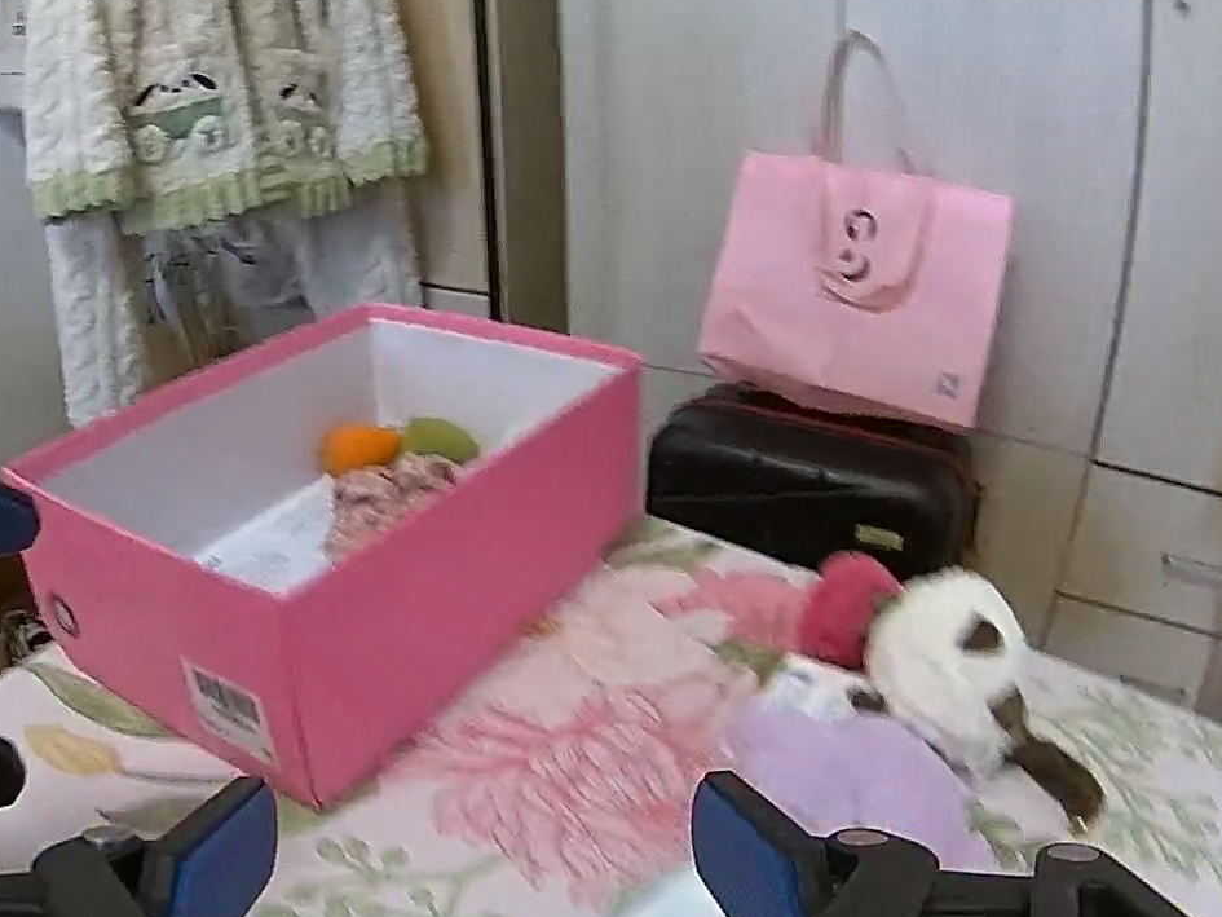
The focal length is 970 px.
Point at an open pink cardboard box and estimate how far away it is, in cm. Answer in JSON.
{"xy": [442, 555], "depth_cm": 40.3}
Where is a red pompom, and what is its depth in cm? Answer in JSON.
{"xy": [850, 600], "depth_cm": 43.0}
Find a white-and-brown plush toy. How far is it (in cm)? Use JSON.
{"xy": [966, 652], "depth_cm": 36.1}
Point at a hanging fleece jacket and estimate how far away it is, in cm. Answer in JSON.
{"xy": [210, 12], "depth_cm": 100.6}
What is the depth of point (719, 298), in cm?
100.3
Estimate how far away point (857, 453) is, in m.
0.948
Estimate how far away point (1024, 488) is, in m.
1.037
